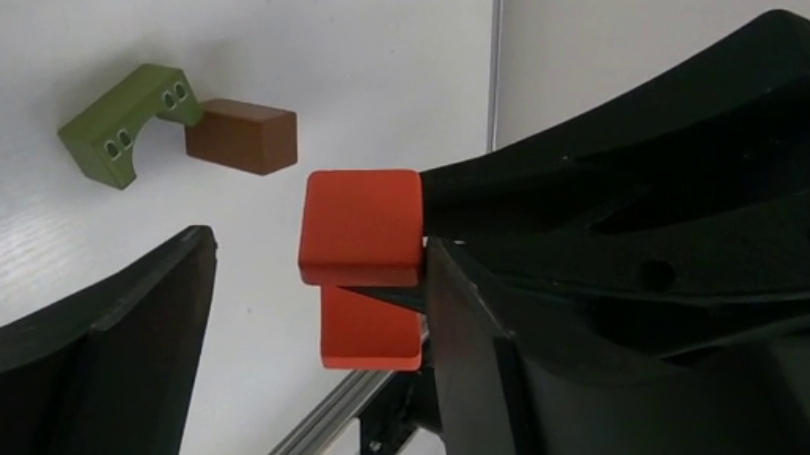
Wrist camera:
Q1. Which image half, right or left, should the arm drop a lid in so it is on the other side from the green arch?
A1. Right.

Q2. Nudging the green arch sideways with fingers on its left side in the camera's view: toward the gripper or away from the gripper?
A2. Toward the gripper.

